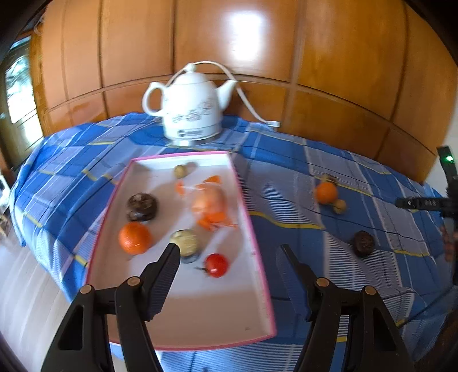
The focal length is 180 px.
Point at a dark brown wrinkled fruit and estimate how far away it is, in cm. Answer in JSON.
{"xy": [142, 206], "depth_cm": 21.9}
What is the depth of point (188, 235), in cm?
18.8
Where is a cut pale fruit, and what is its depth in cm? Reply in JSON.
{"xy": [186, 243], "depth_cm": 18.1}
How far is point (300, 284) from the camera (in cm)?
7.1
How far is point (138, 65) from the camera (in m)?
0.44
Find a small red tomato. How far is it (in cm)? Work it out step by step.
Pixel: (216, 265)
Endpoints: (207, 256), (224, 274)
Apparent size = sqrt((224 - 207)^2 + (274 - 256)^2) = 25 px
Physical size: about 2.5 cm
Distance = focal length * physical size / apparent size = 180 * 2.5 / 25 = 18.0 cm
